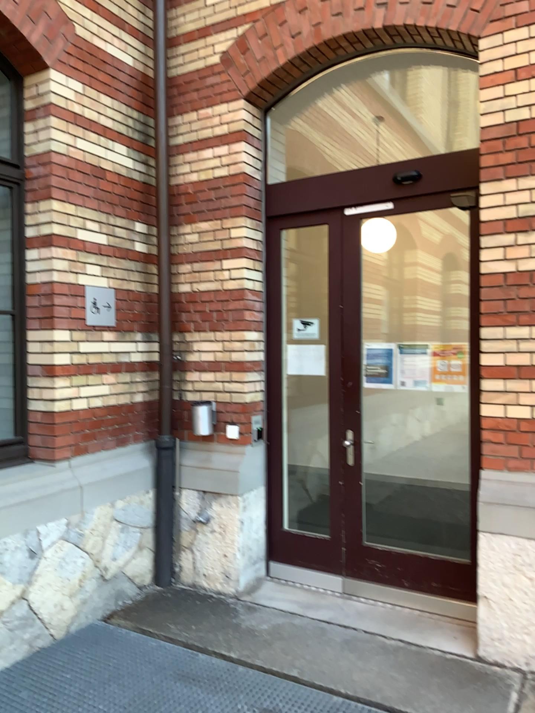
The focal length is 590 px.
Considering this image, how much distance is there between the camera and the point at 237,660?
3.09 metres

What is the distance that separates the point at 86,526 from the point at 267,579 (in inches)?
50.7

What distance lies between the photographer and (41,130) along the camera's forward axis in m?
3.53

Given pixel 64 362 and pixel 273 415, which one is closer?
pixel 64 362

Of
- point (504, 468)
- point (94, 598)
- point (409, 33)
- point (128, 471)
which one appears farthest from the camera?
point (128, 471)

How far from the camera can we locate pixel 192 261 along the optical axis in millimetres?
4152

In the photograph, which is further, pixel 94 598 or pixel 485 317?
pixel 94 598

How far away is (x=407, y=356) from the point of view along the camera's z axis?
377 cm

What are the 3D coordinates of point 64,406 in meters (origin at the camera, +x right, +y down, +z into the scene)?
(-1.24, 0.35, 3.61)

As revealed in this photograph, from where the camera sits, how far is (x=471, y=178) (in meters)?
3.46

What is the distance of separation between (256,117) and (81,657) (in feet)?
11.5

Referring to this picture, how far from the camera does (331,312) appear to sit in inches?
155

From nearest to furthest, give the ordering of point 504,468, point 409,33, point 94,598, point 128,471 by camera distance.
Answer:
point 504,468, point 409,33, point 94,598, point 128,471

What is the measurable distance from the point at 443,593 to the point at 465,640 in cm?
36

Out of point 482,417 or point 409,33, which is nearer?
point 482,417

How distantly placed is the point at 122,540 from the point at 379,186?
2.87 metres

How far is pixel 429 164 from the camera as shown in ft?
11.8

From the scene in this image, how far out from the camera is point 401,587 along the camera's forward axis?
372 centimetres

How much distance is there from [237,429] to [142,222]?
1.63 metres

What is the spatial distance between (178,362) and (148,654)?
6.16 ft

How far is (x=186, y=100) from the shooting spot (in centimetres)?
416

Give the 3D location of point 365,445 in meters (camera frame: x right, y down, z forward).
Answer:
(0.65, 0.64, 3.90)

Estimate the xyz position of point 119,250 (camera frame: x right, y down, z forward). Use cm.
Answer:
(-101, -67, 404)
